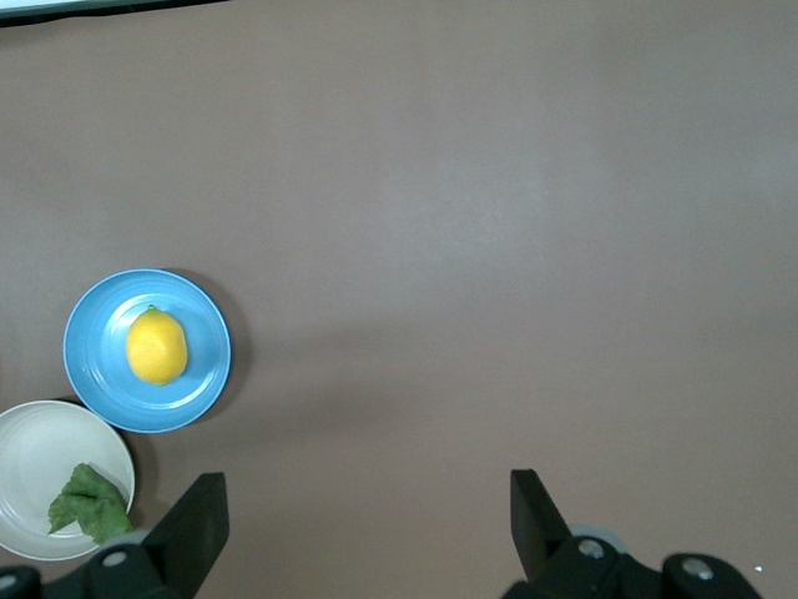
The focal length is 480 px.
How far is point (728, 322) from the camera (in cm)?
60.5
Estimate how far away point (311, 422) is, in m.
0.60
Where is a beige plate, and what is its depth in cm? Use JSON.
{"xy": [31, 456], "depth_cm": 58.7}
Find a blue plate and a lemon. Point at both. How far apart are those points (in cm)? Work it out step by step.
Blue plate: at (201, 393), depth ≈ 58.3 cm
Lemon: at (157, 346), depth ≈ 53.1 cm
Gap across the image ≈ 6.8 cm
Depth gap = 58.3 - 53.1 = 5.2 cm
Straight-line distance = √(gap across the image² + depth gap²) = √(6.8² + 5.2²) = 8.6 cm
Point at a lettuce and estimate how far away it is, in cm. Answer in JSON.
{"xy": [87, 503], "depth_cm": 57.6}
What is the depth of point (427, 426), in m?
0.60
